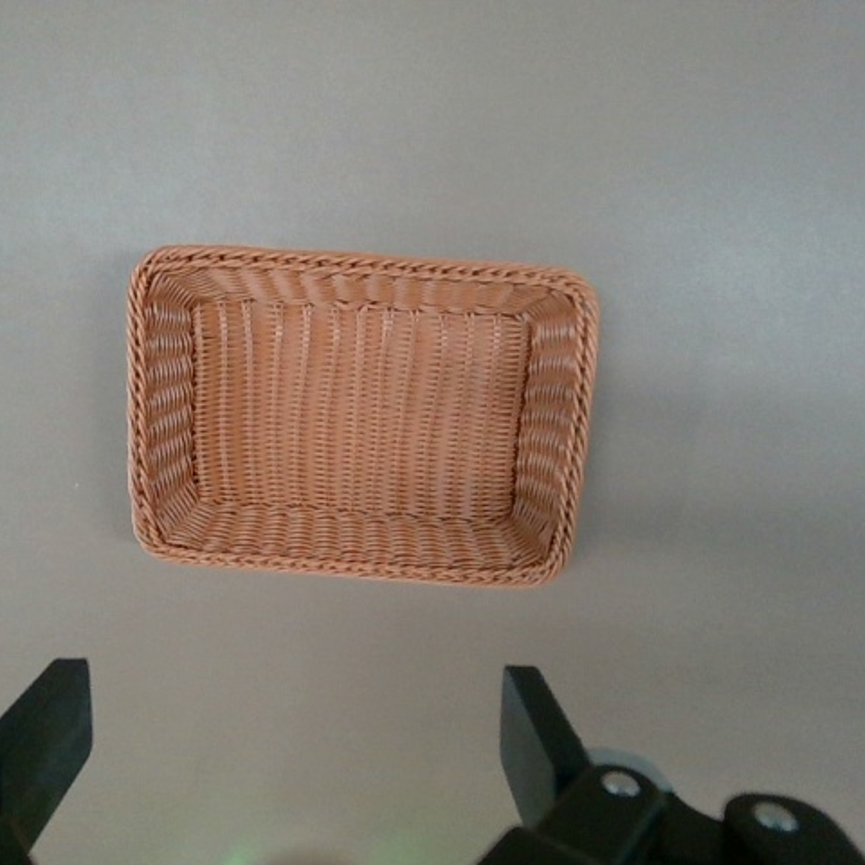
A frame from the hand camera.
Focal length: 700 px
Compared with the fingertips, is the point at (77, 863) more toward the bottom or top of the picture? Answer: bottom
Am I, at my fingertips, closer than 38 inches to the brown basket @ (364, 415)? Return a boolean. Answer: true
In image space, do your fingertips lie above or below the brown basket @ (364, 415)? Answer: below
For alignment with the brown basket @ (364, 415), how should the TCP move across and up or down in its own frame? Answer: 1.2 inches right, 1.8 inches up
